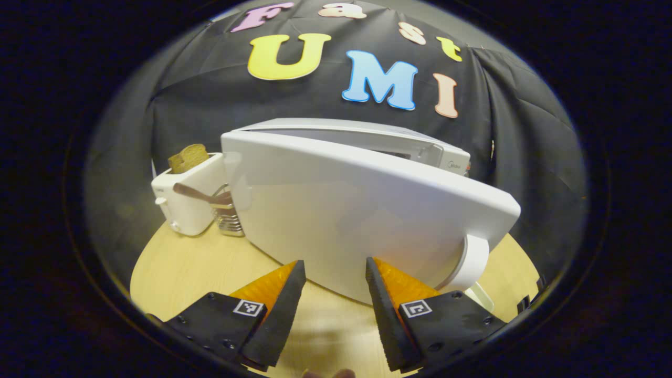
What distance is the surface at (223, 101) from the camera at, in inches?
approx. 19 inches

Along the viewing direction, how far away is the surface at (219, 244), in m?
approx. 0.29 metres

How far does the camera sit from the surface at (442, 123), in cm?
approx. 72 centimetres

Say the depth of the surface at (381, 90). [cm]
approx. 61 centimetres

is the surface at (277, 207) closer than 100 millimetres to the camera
no

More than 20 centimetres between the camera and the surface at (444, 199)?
no

